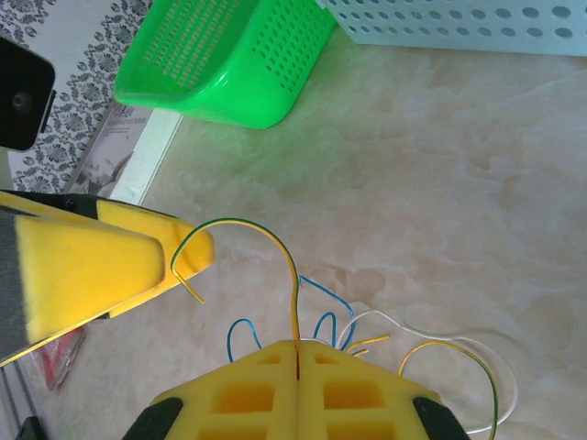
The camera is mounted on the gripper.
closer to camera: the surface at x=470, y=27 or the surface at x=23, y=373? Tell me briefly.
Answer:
the surface at x=470, y=27
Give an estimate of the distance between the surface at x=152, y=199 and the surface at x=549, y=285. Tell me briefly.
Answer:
It comes to 43.2 cm.
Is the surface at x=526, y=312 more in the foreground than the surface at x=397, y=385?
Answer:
No.
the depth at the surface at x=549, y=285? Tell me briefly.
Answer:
Roughly 17.8 cm.
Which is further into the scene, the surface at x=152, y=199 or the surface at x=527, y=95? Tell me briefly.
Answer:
That's the surface at x=152, y=199.
